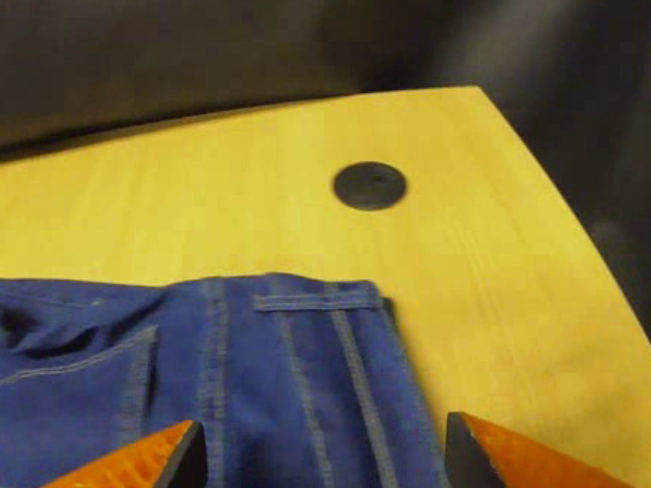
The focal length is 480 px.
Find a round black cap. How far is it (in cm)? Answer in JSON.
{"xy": [369, 185], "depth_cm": 34.0}
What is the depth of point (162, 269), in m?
0.299
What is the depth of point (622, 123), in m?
0.445
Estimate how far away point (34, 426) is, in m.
0.190
